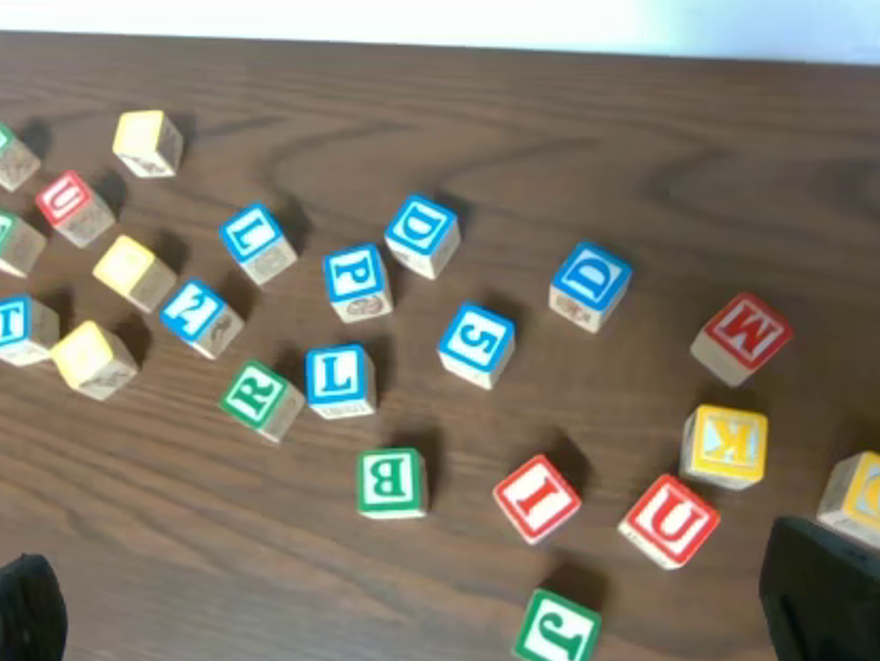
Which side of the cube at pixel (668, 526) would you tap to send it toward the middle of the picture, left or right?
Right

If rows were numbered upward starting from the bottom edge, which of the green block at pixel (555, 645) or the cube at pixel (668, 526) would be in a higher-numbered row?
The cube

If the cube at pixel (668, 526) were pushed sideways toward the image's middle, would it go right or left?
Left

